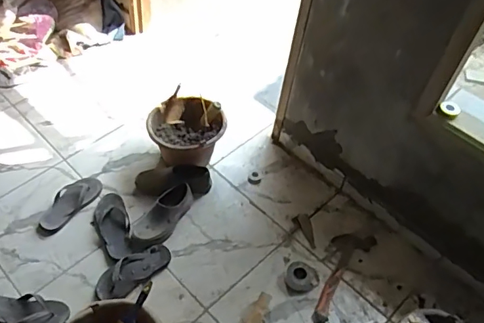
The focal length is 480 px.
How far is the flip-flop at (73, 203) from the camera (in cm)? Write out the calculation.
Edges: (37, 232), (98, 179)
True size parallel to the image plane ≈ 28.3 cm
Apparent size = √((98 − 37)² + (232 − 179)²) = 81 px
Depth = focal length × true size ÷ apparent size = 480 × 28.3 ÷ 81 = 167.7 cm
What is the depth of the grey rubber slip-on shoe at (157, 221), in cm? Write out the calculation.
Edges: (131, 249), (191, 190)
True size parallel to the image plane ≈ 28.4 cm
Apparent size = √((191 − 131)² + (249 − 190)²) = 84 px
Depth = focal length × true size ÷ apparent size = 480 × 28.4 ÷ 84 = 162.3 cm
